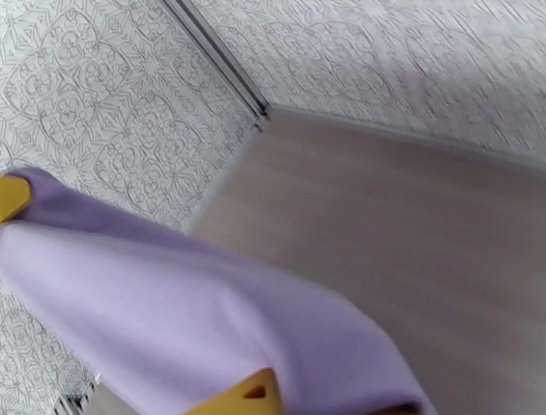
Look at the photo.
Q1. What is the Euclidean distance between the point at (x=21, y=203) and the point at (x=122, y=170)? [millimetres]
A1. distance from the point at (x=21, y=203) to the point at (x=122, y=170) is roughly 418 millimetres

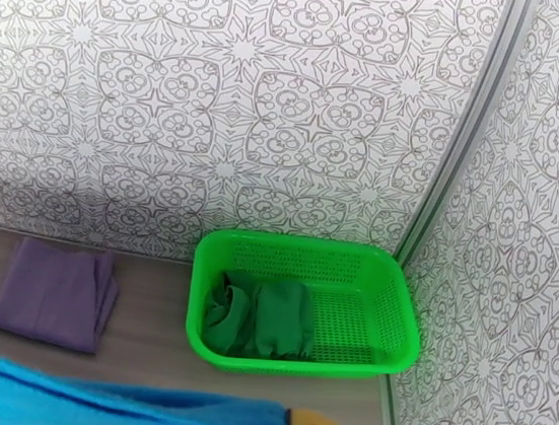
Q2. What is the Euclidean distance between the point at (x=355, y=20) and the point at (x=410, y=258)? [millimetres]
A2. distance from the point at (x=355, y=20) to the point at (x=410, y=258) is roughly 448 millimetres

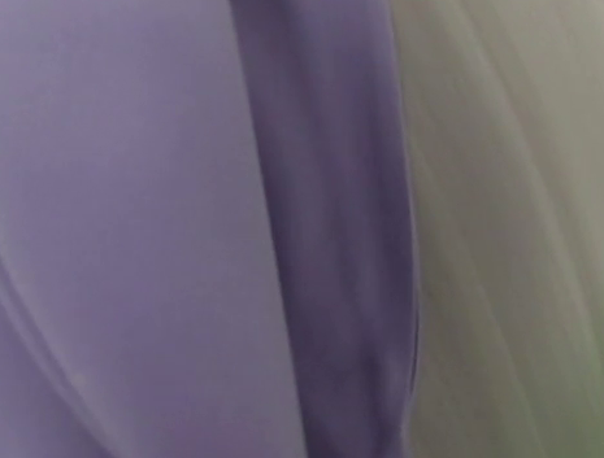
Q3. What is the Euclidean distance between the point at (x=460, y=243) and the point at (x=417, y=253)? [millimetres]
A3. distance from the point at (x=460, y=243) to the point at (x=417, y=253) is roughly 21 millimetres

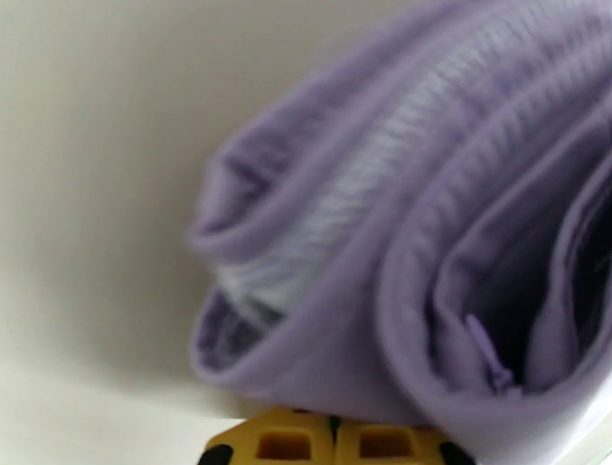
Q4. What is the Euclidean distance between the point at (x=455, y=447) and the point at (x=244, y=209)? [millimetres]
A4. distance from the point at (x=455, y=447) to the point at (x=244, y=209) is roughly 58 millimetres

